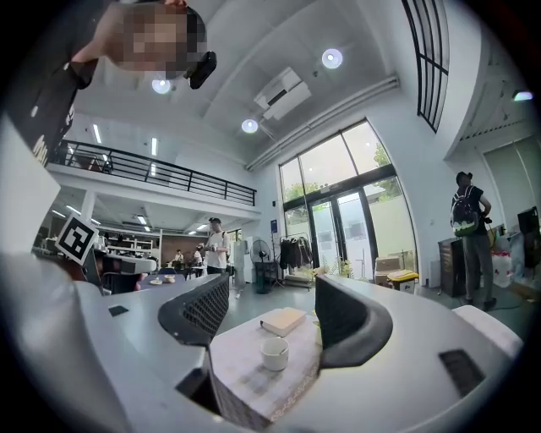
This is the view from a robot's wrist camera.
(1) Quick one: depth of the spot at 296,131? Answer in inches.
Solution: The spot at 296,131 sits about 138.2 in away.
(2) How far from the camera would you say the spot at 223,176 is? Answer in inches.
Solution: Maybe 170.1 in.
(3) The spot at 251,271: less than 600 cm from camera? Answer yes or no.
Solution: yes
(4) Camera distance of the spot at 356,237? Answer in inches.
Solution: 104.6 in, roughly.
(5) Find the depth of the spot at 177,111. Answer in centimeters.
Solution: Its depth is about 326.9 cm.
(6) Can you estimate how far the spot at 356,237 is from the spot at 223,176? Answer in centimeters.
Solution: Straight line: 448.7 cm.
